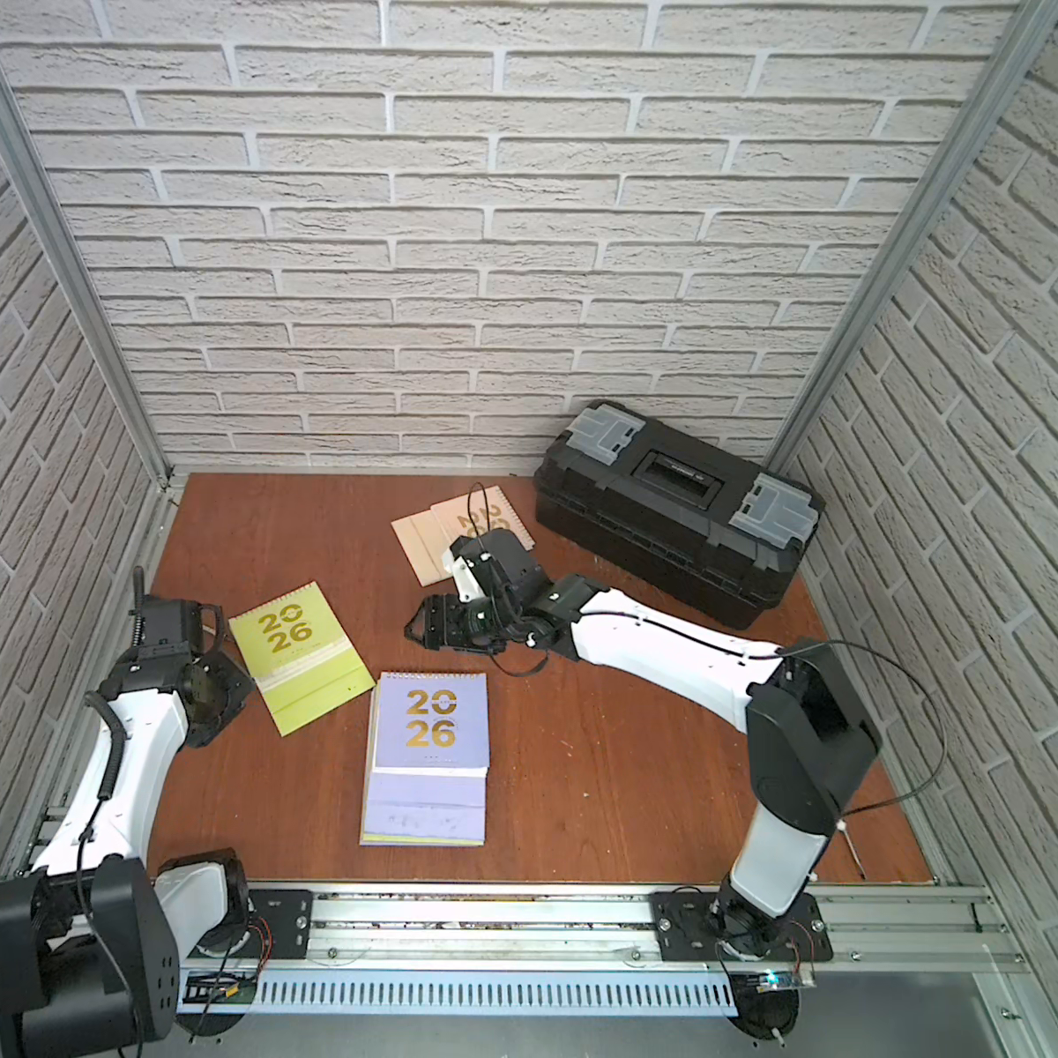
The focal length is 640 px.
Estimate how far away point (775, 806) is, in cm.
50.8
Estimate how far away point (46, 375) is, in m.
0.910
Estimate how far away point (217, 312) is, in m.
1.017
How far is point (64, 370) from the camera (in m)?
0.954
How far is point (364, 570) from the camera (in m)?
1.091
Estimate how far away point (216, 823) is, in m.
0.834
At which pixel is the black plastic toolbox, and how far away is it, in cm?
(717, 532), 92.8 cm
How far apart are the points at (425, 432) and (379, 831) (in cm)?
69.9
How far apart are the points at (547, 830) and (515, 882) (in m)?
0.075
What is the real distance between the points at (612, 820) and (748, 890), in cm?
21.7
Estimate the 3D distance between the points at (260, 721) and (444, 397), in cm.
62.8
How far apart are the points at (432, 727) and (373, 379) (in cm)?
60.7
